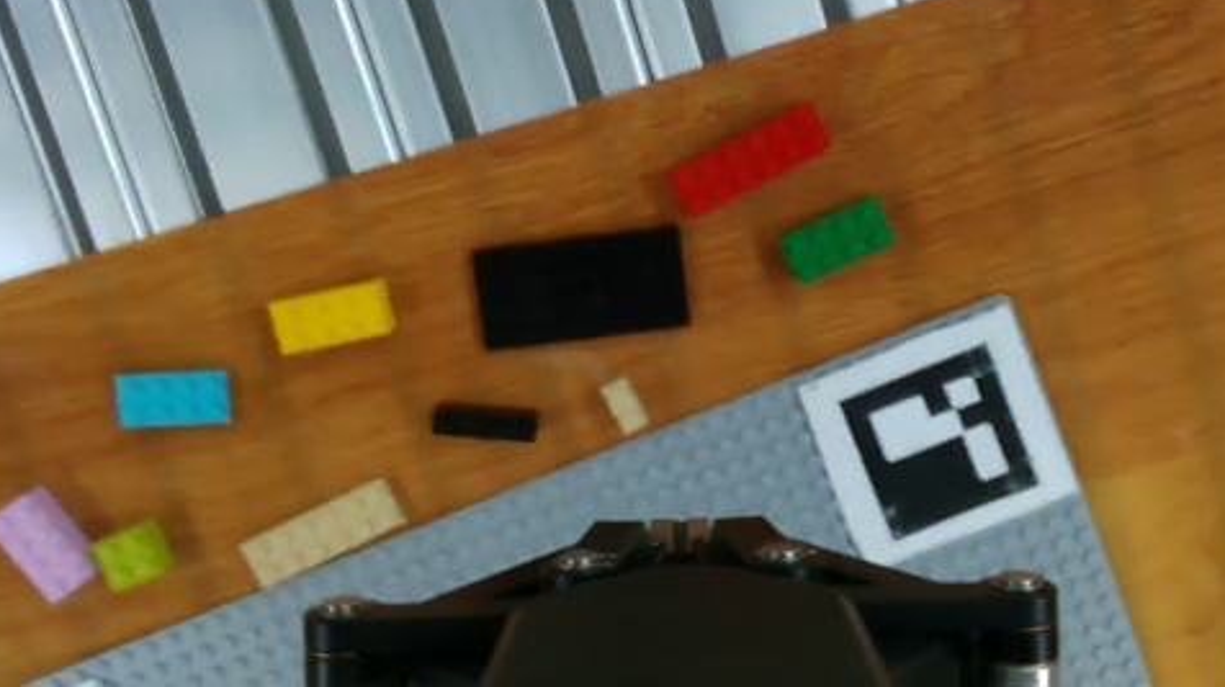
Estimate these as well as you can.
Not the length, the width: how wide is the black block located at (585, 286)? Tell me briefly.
Around 0.031 m, I'd say.
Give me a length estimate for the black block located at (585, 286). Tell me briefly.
Roughly 0.062 m at its longest.
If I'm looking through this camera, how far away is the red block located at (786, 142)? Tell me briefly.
The depth is 0.346 m.
